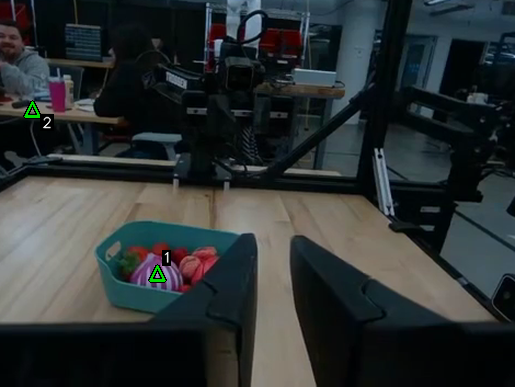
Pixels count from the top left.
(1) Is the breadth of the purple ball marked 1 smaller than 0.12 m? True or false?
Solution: True
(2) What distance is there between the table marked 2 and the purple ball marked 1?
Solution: Around 2.16 m, point to point.
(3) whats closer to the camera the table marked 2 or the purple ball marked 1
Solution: The purple ball is closer to the camera.
